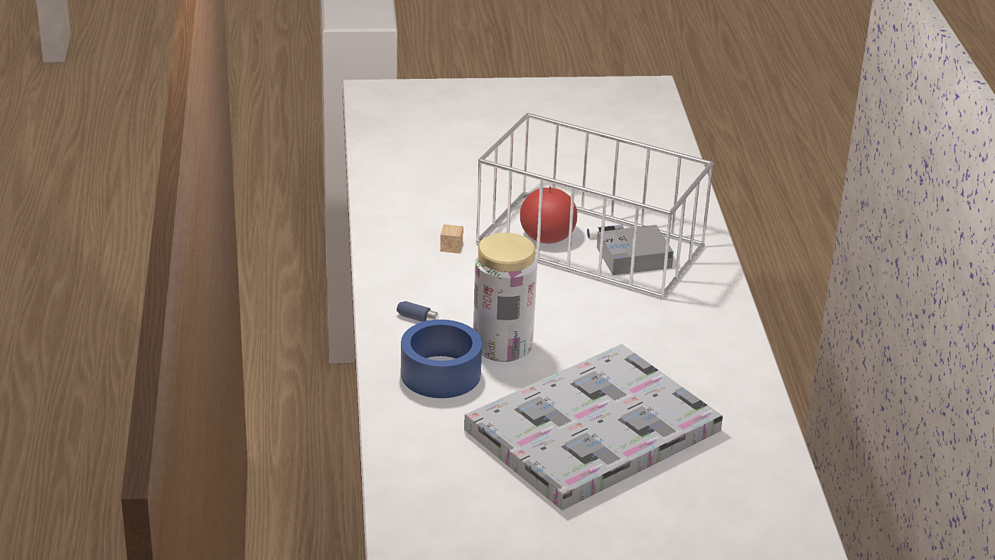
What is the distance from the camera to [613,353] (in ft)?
7.69

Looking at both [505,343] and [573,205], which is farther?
[573,205]

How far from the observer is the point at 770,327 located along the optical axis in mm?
3806

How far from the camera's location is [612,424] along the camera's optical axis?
7.296 ft

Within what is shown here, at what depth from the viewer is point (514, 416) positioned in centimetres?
223.1

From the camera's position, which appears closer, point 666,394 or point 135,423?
point 135,423

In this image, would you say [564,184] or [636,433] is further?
[564,184]

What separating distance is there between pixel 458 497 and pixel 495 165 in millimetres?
541

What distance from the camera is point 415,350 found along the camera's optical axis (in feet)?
7.68

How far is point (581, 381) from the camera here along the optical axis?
7.521 feet

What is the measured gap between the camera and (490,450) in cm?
221.1

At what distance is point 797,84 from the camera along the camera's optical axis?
4.70 m

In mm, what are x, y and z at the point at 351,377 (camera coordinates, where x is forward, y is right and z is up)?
(3622, -280, -186)

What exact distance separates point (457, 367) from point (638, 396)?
0.723 feet

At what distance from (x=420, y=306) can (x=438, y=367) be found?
0.17 metres

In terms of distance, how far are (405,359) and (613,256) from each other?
1.229ft

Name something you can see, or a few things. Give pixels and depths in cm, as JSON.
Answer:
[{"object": "box", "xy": [644, 249], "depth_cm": 254.2}]

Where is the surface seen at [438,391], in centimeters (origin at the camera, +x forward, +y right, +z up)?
(229.1, -7.1, -13.6)
